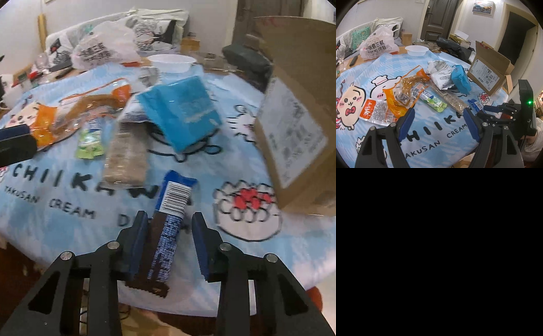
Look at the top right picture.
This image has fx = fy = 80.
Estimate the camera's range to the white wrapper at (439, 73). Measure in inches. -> Approximately 9.6 inches
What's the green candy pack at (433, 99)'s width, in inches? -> Approximately 1.1 inches
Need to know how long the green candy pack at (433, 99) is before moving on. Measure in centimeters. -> Approximately 7.1 centimeters
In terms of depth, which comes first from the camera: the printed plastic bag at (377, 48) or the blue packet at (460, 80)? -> The blue packet
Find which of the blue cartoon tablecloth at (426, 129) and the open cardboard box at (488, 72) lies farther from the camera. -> The open cardboard box
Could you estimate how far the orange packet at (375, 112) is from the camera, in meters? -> Approximately 0.129 meters
